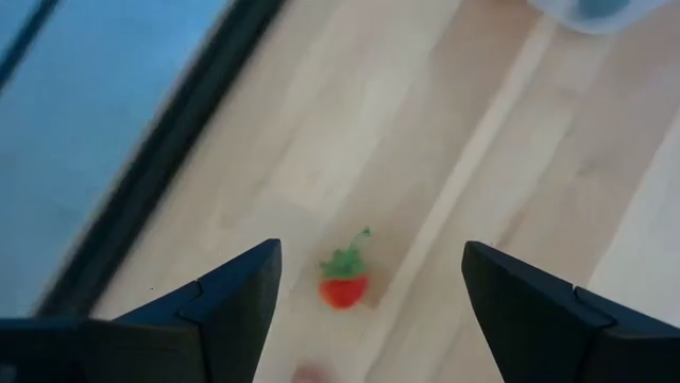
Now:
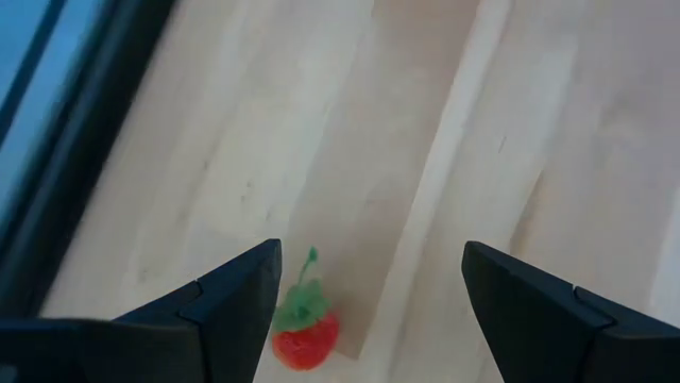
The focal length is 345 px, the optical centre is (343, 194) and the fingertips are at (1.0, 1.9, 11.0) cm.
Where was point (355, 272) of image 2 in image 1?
[385, 248]
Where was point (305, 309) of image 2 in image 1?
[349, 266]
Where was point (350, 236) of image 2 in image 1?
[385, 221]
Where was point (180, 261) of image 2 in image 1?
[252, 219]
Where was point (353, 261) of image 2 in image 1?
[384, 239]
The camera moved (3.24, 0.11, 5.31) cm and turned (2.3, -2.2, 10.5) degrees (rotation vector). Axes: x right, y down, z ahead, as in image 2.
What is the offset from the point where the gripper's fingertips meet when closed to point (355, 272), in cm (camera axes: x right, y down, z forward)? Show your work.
Match in image 1: (385, 248)
Lens distortion: small
Without the rotation = (385, 248) rotated by (-2.3, 2.2, -10.5) degrees = (409, 253)
Disparity in x = 409 − 355 = 54 px
Pixels from centre = 409 − 343 = 66 px
Depth = (focal length × move right − pixels from centre × move ahead) ÷ disparity = (345 × 3.24 − 66 × 5.31) ÷ 54 = (1117.8 − 350.46) ÷ 54 = 767.34 ÷ 54 = 14.2 cm
Right of the camera = (x − centre x) × depth ÷ focal length = (355 − 343) × 14.2 ÷ 345 = 0.5 cm
Down from the camera = (y − centre y) × depth ÷ focal length = (272 − 194) × 14.2 ÷ 345 = 3.2 cm
Offset = (right, down, depth) − fingertips = (0.5, 3.2, 14.2) − (1.0, 1.9, 11.0) = (-0.5, 1.3, 3.2) cm
Between the fingers? no
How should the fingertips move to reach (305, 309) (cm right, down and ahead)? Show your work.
Match in image 1: (349, 266)
Lens distortion: small
Without the rotation = (349, 266) rotated by (-2.3, 2.2, -10.5) degrees = (377, 277)
Disparity in x = 377 − 305 = 72 px
Pixels from centre = 377 − 343 = 34 px
Depth = (focal length × move right − pixels from centre × move ahead) ÷ disparity = (345 × 3.24 − 34 × 5.31) ÷ 72 = (1117.8 − 180.54) ÷ 72 = 937.26 ÷ 72 = 13.0 cm
Right of the camera = (x − centre x) × depth ÷ focal length = (305 − 343) × 13.0 ÷ 345 = -1.4 cm
Down from the camera = (y − centre y) × depth ÷ focal length = (309 − 194) × 13.0 ÷ 345 = 4.3 cm
Offset = (right, down, depth) − fingertips = (-1.4, 4.3, 13.0) − (1.0, 1.9, 11.0) = (-2.4, 2.4, 2.0) cm
Between the fingers? no
